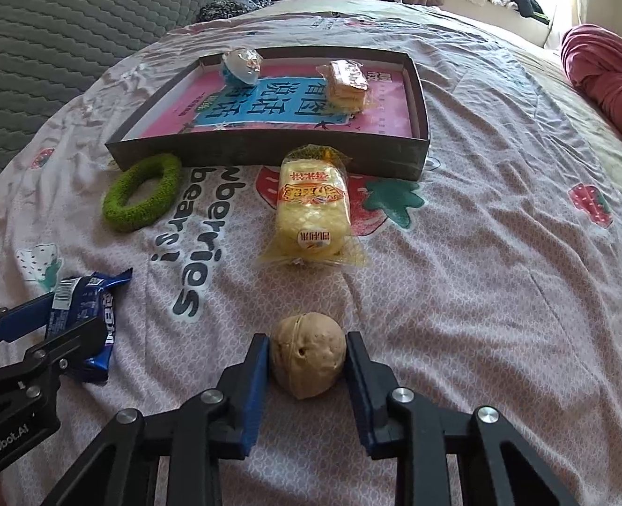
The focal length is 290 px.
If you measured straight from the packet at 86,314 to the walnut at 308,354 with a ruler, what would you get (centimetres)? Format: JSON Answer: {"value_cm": 12.8}
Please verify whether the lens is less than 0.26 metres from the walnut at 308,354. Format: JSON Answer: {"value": true}
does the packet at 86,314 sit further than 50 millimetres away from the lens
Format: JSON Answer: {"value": true}
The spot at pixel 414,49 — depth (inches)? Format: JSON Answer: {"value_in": 14.3}
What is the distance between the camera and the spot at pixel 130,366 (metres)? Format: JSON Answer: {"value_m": 0.123}
